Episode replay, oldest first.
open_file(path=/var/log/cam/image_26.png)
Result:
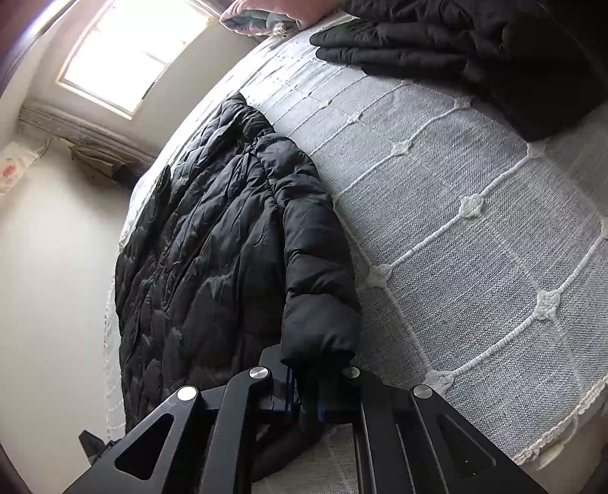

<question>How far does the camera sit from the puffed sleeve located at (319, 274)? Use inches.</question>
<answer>3.9</answer>
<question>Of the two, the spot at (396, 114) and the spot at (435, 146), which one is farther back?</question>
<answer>spot at (396, 114)</answer>
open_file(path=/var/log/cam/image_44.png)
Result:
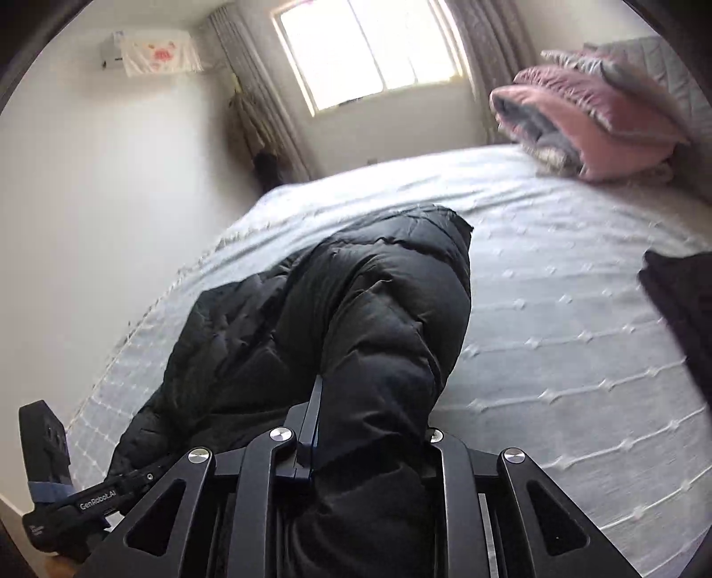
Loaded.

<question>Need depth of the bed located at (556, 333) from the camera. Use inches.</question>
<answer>9.2</answer>
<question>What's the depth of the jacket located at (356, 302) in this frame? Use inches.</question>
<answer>4.3</answer>
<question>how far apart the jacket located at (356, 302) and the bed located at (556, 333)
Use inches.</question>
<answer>9.6</answer>
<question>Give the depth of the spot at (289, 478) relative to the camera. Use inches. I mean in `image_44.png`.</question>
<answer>2.4</answer>
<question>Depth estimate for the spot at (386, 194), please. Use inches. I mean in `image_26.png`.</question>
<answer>5.9</answer>
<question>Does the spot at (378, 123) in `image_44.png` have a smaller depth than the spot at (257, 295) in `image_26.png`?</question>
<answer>No</answer>
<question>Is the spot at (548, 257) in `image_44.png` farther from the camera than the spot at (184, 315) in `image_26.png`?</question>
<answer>Yes</answer>
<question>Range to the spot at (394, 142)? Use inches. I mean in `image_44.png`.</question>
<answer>73.6</answer>
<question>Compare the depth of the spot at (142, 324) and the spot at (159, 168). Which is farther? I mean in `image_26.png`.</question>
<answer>spot at (159, 168)</answer>
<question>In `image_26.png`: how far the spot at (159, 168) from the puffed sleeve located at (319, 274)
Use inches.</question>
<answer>47.7</answer>
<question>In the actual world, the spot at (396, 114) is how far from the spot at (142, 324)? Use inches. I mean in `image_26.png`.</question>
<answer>17.8</answer>
